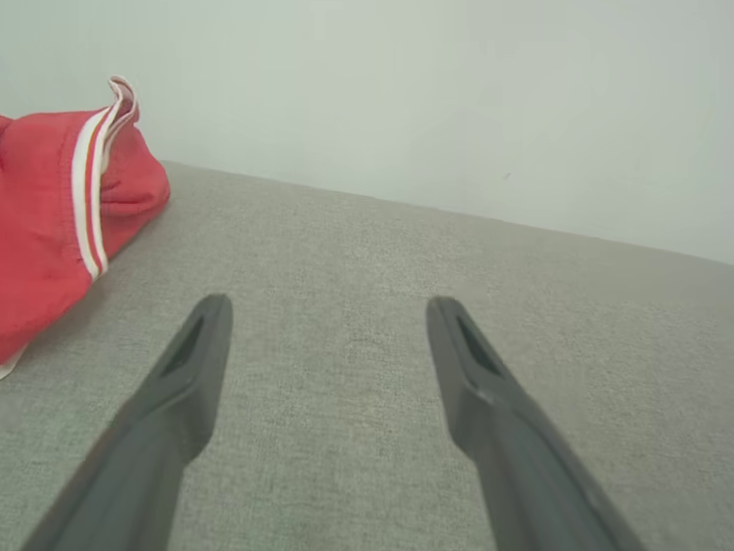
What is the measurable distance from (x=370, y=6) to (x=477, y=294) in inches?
15.98

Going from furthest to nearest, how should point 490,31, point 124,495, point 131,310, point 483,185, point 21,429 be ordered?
point 483,185 > point 490,31 > point 131,310 > point 21,429 > point 124,495

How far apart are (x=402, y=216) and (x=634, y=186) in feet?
1.399

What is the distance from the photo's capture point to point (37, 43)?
0.565 m

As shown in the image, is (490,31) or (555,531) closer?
(555,531)

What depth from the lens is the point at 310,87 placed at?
61.5cm

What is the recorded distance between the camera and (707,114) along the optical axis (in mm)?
663

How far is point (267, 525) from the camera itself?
0.182m

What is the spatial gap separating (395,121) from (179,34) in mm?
285

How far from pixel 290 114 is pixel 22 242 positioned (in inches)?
18.24

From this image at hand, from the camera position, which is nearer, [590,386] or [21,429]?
[21,429]

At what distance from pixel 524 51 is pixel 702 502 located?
531mm

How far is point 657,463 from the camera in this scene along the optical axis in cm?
24.9

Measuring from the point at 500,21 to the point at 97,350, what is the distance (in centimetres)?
57.3

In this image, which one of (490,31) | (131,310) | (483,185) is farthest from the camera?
(483,185)

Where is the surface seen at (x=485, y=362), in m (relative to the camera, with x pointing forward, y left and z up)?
(0.090, -0.021, -0.016)

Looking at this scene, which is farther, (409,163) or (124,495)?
(409,163)

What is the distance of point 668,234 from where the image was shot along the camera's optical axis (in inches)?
29.17

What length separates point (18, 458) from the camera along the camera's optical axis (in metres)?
0.177

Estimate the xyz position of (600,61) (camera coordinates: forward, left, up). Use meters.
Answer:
(0.624, -0.280, 0.257)

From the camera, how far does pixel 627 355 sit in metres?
0.320

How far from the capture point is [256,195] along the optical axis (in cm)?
42.3

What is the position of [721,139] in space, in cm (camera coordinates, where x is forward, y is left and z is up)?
(68.0, -45.9, 17.7)
